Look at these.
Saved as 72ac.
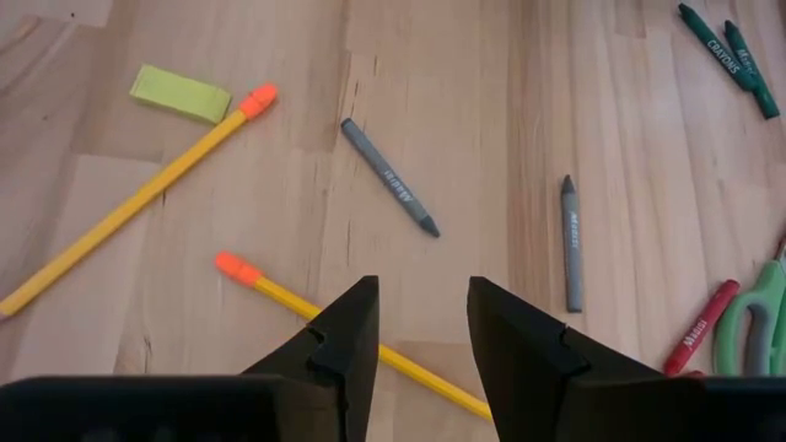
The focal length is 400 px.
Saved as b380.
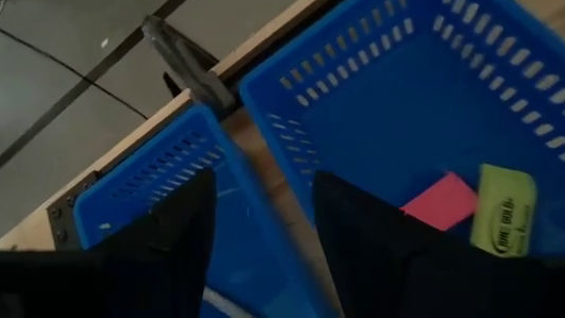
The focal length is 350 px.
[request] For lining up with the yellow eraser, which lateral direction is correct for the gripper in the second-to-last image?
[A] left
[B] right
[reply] A
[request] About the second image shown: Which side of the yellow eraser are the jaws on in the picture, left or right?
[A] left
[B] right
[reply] A
